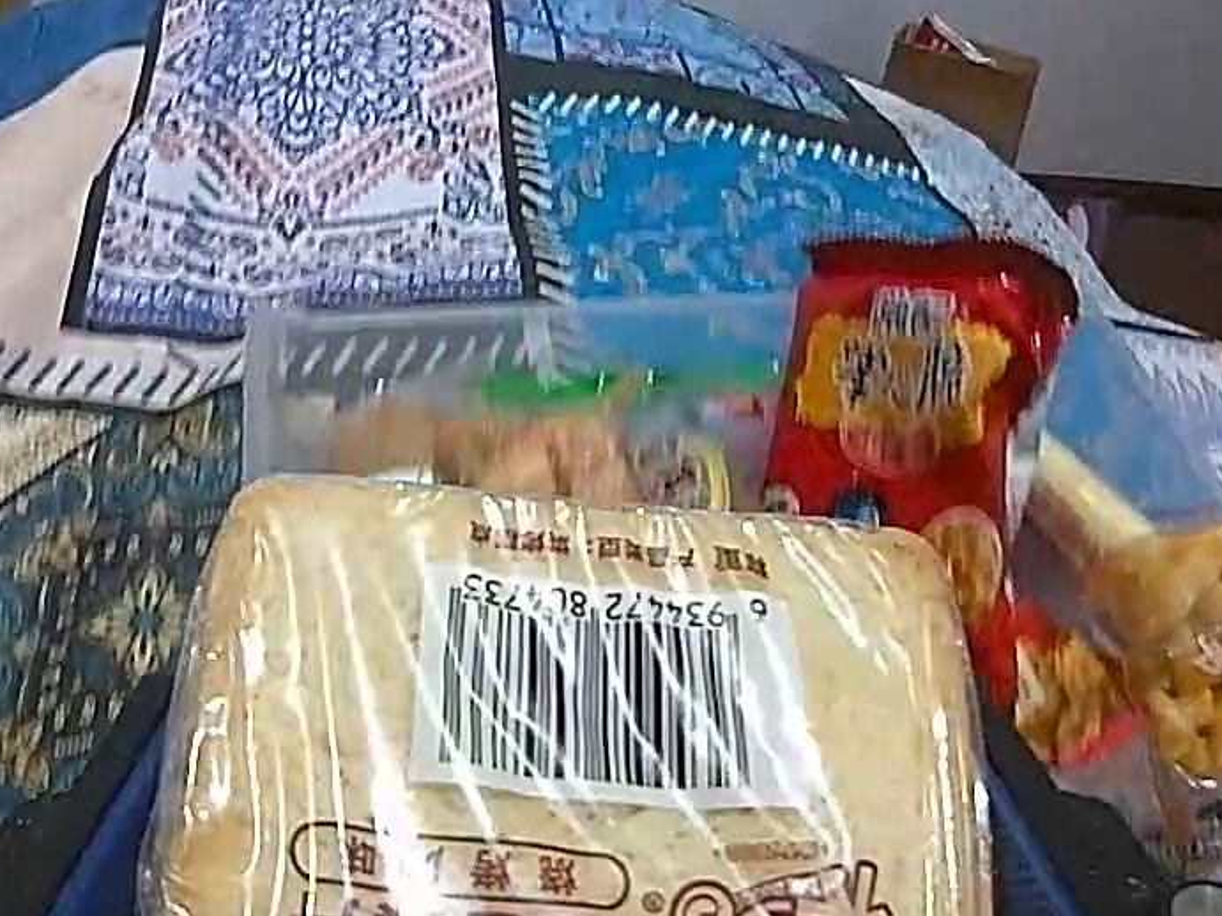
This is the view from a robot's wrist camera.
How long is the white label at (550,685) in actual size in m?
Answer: approximately 0.034 m
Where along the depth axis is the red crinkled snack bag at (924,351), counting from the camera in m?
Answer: approximately 0.246 m
